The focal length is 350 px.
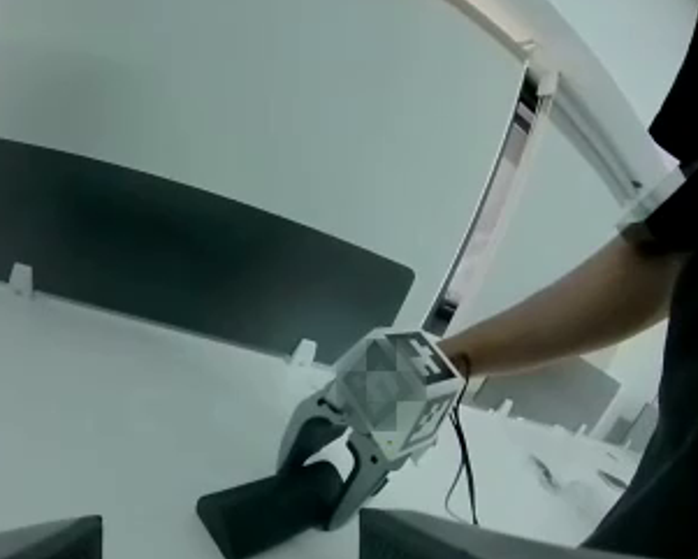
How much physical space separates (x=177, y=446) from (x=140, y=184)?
41.1cm

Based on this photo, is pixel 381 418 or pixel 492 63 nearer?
pixel 381 418

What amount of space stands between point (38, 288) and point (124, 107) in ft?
1.28

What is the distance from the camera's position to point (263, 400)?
0.48 metres

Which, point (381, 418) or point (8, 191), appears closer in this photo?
point (381, 418)

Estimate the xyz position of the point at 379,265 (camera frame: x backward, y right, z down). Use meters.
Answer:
(-0.696, 0.058, -0.027)

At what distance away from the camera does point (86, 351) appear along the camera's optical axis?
1.232 ft

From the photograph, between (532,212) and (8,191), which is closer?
(8,191)

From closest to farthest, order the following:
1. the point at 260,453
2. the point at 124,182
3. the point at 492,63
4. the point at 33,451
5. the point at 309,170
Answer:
1. the point at 33,451
2. the point at 260,453
3. the point at 124,182
4. the point at 309,170
5. the point at 492,63

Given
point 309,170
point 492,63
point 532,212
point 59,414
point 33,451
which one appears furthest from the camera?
point 532,212

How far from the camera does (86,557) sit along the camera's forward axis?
4.8cm

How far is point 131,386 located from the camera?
0.36m

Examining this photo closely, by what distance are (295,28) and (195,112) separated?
277mm

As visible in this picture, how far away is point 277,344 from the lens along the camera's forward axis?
65.6cm

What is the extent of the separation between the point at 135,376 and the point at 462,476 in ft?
1.76

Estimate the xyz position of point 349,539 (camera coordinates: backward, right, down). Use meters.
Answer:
(-0.288, 0.014, 0.250)

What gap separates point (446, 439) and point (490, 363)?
41.0 centimetres

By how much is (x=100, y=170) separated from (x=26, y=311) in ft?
0.84

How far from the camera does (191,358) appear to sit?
503 millimetres

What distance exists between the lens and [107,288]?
19.67 inches

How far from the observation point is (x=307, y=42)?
0.71 metres

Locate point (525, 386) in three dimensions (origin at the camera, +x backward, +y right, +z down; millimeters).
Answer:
(-978, 516, 283)

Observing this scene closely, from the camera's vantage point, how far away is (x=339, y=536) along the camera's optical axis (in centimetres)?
28.8
